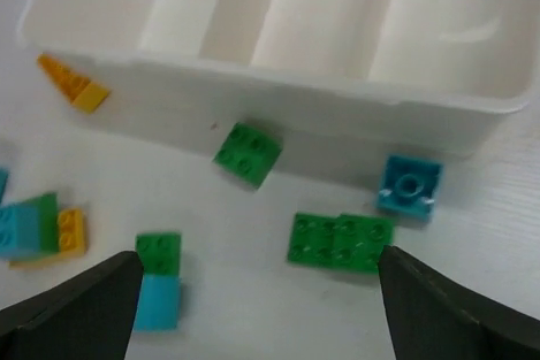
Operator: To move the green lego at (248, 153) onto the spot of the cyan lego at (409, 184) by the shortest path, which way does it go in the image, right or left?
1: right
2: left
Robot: 1
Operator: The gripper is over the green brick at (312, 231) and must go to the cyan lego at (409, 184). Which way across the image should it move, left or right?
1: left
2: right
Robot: 2
